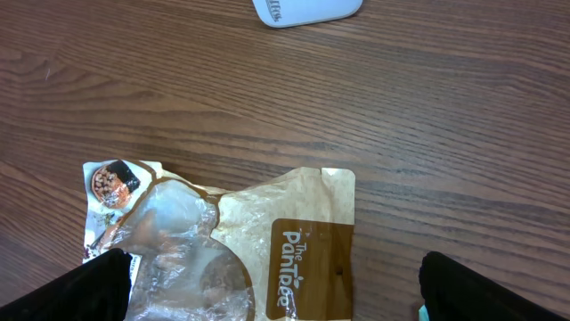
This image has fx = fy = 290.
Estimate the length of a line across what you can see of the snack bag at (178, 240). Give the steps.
Physical size ≈ 21.9 cm
Opposite edges: (85, 239), (350, 242)
Size in the image = √((350 - 85)² + (242 - 239)²) = 265 px
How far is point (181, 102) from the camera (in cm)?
27.8
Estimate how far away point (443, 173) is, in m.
0.219
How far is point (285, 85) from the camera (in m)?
0.257
